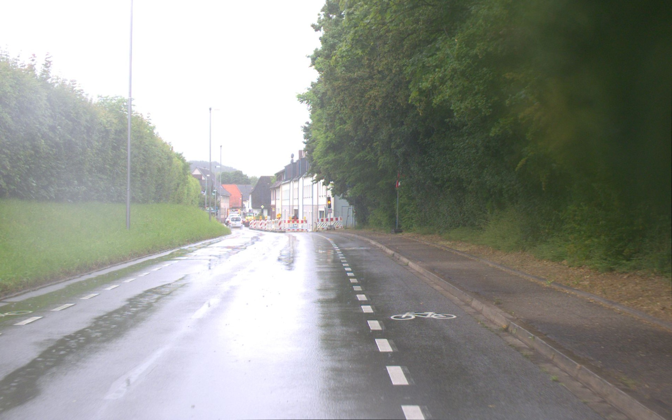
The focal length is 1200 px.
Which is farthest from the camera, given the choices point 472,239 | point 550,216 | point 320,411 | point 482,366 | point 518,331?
point 472,239

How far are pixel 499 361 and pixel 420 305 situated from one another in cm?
552

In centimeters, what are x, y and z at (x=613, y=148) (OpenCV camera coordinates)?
(434, -88, 1862)

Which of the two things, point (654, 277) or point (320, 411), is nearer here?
point (320, 411)

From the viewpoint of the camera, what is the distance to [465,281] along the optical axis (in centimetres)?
2019

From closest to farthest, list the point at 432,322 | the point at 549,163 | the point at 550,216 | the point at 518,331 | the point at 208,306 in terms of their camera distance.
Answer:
the point at 518,331, the point at 432,322, the point at 208,306, the point at 549,163, the point at 550,216

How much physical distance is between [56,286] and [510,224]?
44.5ft

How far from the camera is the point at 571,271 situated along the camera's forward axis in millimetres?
21403

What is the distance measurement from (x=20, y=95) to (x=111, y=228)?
561 centimetres

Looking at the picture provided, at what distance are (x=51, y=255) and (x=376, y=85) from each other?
585 inches

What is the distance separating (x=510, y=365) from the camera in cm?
1054

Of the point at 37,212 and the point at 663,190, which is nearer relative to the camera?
the point at 663,190

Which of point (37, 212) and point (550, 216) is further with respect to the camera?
point (37, 212)

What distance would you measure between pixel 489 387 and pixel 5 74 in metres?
22.4

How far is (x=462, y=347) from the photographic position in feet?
39.2

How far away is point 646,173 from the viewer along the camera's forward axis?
18626 millimetres

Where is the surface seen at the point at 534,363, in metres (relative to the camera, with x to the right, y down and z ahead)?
(1.81, 1.41, 10.80)

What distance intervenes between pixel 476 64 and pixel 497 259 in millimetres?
4995

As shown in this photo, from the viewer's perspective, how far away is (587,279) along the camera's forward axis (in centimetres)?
1939

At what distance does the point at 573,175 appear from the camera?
24151 mm

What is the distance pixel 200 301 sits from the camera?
17.3m

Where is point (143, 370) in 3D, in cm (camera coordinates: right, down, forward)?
(-165, 141, 1037)

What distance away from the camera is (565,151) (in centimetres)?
2308
